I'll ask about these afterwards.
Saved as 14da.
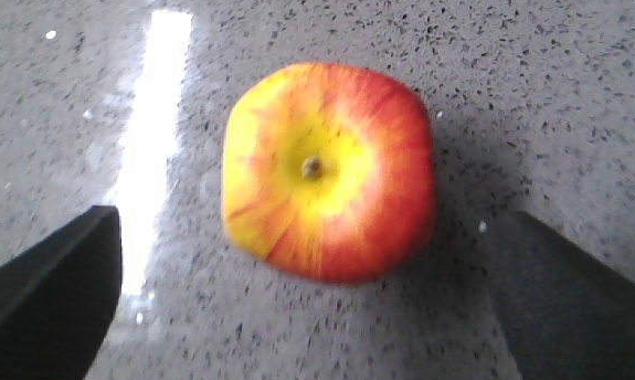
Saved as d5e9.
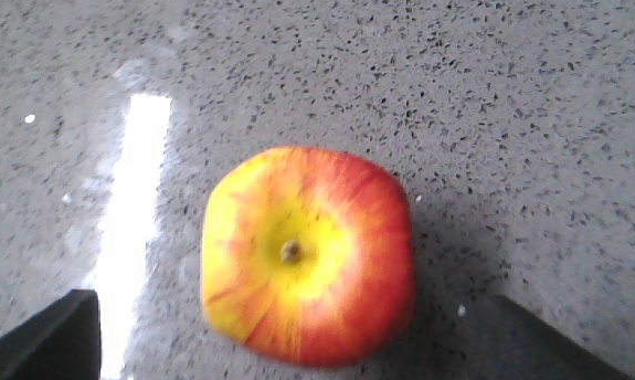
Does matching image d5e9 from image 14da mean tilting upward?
yes

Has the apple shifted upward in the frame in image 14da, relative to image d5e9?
yes

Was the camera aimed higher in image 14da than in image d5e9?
no

